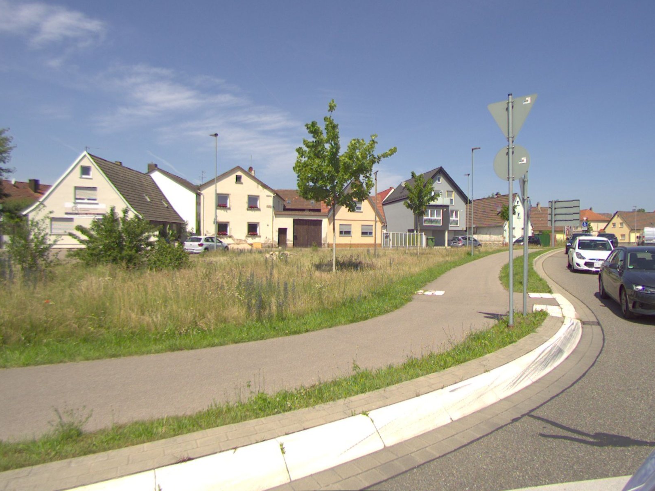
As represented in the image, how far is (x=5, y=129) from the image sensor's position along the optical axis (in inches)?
1400

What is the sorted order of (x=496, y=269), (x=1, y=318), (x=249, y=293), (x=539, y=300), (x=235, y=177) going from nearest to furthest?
(x=1, y=318), (x=249, y=293), (x=539, y=300), (x=496, y=269), (x=235, y=177)

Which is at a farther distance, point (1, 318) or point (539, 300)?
point (539, 300)

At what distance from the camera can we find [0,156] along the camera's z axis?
3599 centimetres

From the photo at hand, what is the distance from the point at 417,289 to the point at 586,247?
1016 centimetres

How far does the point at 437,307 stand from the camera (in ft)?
31.1

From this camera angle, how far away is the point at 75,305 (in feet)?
23.6

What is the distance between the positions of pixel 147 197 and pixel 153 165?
24.5ft

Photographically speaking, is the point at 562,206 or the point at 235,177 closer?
the point at 235,177

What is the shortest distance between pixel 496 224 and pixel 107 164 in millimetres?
49349

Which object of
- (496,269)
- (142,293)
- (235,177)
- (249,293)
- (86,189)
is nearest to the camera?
(142,293)

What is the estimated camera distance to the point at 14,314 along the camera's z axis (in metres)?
6.22

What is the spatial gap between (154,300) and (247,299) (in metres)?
1.58

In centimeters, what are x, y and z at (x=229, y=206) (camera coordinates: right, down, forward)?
(-974, -372, 4115)

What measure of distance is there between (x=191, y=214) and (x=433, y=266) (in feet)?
120

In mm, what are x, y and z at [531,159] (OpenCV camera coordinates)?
(3363, -1357, 6507)

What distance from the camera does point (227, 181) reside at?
135 ft

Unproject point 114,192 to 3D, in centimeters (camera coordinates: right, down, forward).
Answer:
(-1894, -452, 3716)

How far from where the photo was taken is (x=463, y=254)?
2864 centimetres

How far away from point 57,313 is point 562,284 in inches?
538

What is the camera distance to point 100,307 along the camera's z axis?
6.95 m

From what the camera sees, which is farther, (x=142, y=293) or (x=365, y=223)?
(x=365, y=223)

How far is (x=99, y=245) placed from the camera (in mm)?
14467
